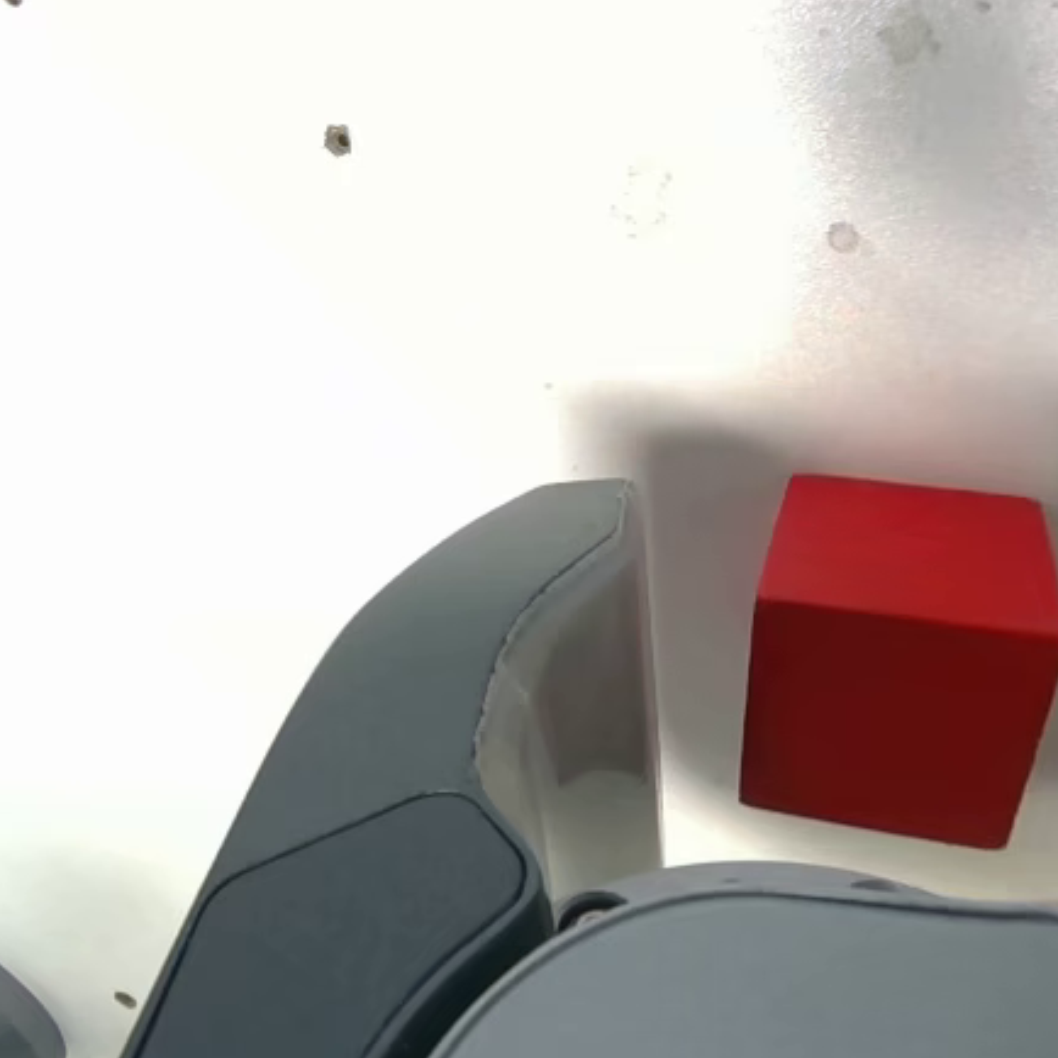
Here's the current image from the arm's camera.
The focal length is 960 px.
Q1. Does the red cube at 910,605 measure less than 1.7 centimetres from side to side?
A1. nope

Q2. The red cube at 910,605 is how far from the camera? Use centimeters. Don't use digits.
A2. twelve centimetres

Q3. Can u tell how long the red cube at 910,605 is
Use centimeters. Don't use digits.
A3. five centimetres

